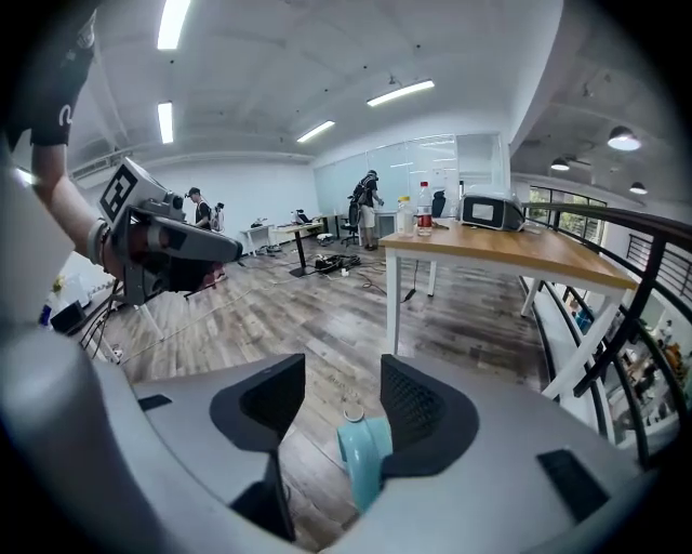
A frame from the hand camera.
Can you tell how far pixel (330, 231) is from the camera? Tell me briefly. Approximately 17.7 ft.
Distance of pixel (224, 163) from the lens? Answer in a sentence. It's roughly 10.8 ft from the lens.
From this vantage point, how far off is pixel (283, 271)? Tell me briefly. Approximately 9.2 ft.
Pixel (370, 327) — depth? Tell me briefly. 4.2 ft or so.
